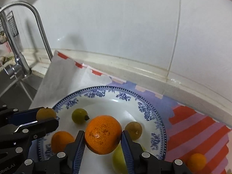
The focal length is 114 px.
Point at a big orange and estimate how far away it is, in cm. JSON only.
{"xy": [103, 134], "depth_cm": 10.1}
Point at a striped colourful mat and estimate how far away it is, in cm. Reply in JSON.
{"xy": [194, 123], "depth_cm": 17.0}
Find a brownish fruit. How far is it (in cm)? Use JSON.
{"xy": [133, 128], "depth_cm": 16.0}
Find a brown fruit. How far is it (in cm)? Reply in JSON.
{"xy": [45, 113], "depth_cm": 13.7}
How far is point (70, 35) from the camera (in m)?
0.26
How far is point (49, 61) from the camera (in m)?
0.37
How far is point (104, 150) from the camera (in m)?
0.10
